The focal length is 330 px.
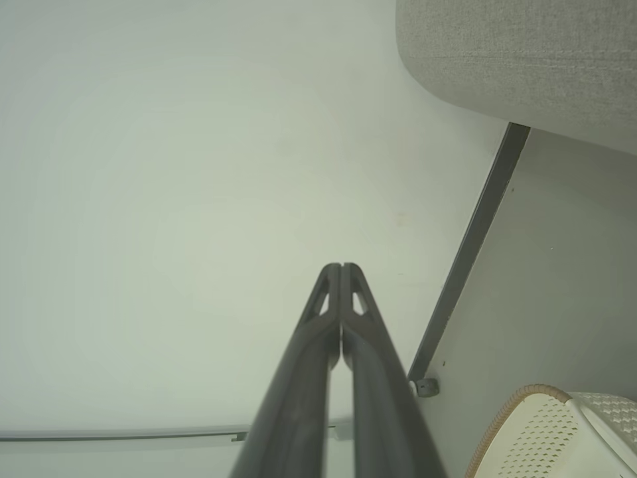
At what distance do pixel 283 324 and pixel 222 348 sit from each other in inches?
5.95

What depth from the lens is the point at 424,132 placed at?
1.848 ft

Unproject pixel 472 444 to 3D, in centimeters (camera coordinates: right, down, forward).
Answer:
(33.7, 45.4, 64.2)

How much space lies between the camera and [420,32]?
331 millimetres

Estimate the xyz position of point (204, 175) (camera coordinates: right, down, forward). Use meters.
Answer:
(-0.185, -0.104, 0.565)

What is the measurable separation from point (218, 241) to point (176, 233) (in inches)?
2.80

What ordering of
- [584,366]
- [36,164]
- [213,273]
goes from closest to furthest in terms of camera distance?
[584,366] → [36,164] → [213,273]

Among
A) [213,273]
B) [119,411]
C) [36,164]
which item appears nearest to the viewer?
[36,164]

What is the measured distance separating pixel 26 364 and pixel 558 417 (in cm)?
99.3

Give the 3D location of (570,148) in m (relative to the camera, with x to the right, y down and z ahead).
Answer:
(0.414, -0.151, 0.492)

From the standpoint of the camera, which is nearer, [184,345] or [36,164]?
[36,164]

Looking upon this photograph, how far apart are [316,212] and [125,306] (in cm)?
42.3

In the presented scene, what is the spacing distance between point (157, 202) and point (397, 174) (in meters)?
0.42

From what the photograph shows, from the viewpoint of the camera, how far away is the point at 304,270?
0.67 metres

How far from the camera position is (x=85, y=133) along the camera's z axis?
51.4 centimetres

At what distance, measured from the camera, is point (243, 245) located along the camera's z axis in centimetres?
63.3

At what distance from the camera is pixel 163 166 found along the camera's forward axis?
55.1 centimetres

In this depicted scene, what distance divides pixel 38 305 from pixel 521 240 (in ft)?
3.02

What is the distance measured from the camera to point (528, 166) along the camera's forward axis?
1.893ft

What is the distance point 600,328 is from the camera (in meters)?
0.41

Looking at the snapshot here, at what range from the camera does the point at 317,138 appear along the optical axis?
553 mm

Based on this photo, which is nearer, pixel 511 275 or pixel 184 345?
pixel 511 275

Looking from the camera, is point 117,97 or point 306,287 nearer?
point 117,97
